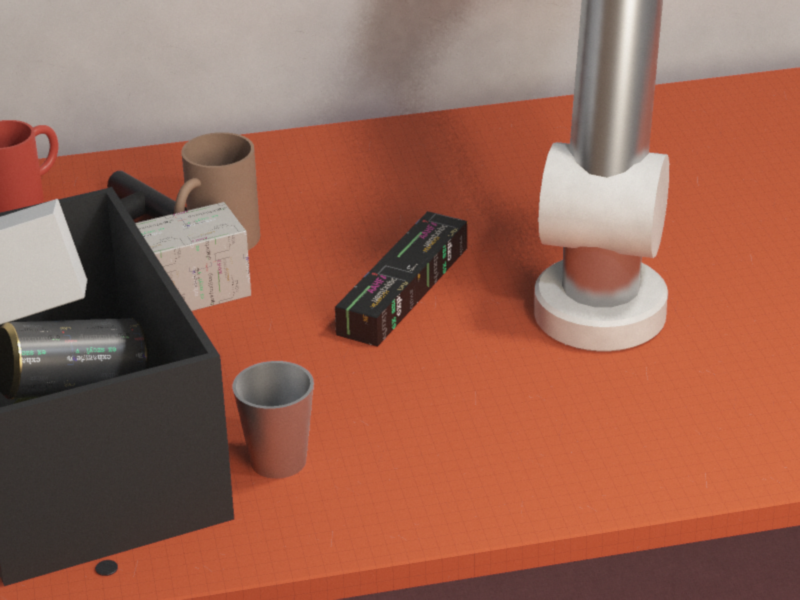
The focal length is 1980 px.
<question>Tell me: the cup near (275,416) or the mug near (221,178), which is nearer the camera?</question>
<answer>the cup</answer>
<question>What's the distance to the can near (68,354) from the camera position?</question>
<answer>1.7 meters</answer>
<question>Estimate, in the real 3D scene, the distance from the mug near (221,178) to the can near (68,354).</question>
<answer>0.4 meters</answer>
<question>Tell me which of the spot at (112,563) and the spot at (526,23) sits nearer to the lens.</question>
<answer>the spot at (112,563)</answer>
